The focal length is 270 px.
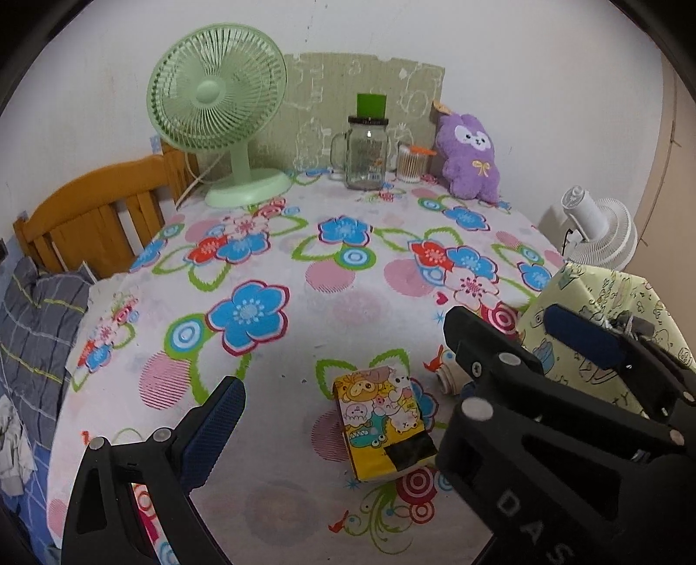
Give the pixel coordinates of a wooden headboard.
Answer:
(92,213)

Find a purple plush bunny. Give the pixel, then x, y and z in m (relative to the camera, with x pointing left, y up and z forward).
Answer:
(470,161), at (-0.239, 0.286, 0.444)

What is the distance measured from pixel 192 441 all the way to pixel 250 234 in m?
0.326

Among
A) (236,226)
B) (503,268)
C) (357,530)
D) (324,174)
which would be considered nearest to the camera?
(357,530)

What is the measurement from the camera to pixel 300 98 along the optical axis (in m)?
0.435

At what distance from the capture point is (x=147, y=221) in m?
0.531

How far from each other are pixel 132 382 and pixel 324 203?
375 millimetres

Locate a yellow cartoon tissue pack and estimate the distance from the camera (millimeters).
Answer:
(383, 420), 155 millimeters

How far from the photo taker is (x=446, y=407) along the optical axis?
18.6cm

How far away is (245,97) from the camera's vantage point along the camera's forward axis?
263 millimetres

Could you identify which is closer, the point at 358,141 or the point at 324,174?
the point at 358,141

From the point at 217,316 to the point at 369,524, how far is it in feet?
0.731

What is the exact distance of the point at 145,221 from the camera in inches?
20.90

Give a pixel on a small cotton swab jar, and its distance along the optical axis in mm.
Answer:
[411, 163], 491 mm

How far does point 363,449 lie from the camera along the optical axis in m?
0.141

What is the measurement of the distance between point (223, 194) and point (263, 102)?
0.613 feet

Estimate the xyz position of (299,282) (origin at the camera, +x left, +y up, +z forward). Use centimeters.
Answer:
(5.4, 2.2, 27.8)

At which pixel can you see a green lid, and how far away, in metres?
(371, 106), 0.364 metres

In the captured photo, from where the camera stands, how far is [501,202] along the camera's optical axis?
50.2 centimetres

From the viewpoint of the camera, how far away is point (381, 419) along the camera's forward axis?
155mm

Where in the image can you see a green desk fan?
[222, 117]

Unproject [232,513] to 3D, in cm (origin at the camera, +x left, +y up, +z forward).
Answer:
(7.7, -13.6, 12.1)

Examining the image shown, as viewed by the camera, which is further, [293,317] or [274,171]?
[274,171]
